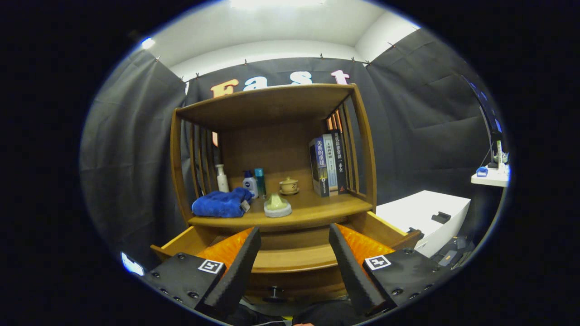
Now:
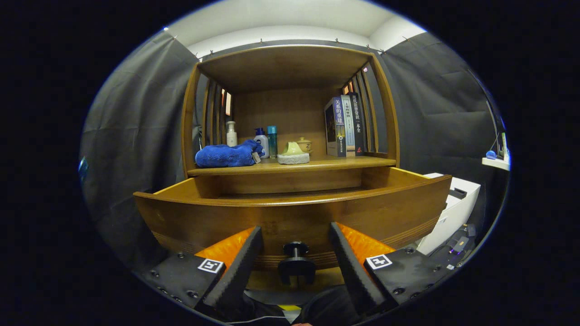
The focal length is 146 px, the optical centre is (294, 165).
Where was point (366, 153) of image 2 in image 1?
[348, 191]
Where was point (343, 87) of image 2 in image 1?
[327, 118]
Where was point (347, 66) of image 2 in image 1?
[329, 101]
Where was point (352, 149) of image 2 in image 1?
[335, 189]
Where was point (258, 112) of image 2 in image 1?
[244, 150]
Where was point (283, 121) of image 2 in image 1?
[269, 159]
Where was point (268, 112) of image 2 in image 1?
[255, 150]
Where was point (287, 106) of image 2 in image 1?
[273, 143]
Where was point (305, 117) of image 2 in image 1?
[291, 153]
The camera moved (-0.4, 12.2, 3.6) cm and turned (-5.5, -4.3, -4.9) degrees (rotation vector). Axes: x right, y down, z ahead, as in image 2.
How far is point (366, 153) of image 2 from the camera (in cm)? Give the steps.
Same point in image 1: (348, 191)
Lens distortion: too large to triangulate
Depth ≈ 44.1 cm
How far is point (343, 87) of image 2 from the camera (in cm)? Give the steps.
Same point in image 1: (327, 118)
Lens distortion: too large to triangulate
Depth ≈ 53.4 cm
